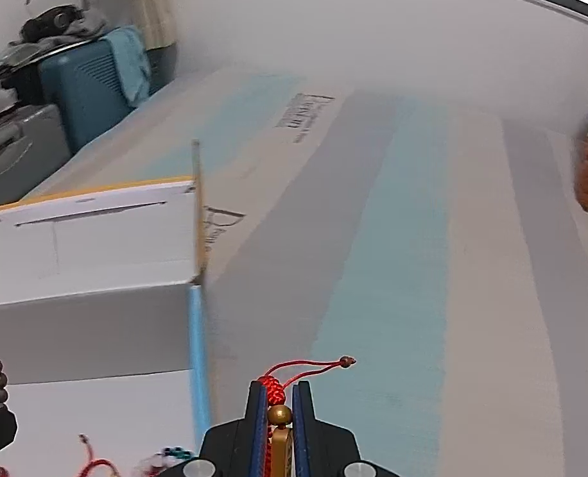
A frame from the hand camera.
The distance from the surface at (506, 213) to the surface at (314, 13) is 81.1cm.
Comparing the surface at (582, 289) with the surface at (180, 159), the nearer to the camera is the surface at (582, 289).
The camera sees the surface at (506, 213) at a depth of 68.4cm.
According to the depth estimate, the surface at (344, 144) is 87.4cm from the camera.
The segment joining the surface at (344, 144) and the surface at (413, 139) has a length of 17.6cm.
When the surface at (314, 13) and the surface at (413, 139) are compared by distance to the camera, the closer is the surface at (413, 139).
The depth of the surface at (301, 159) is 81.6cm.
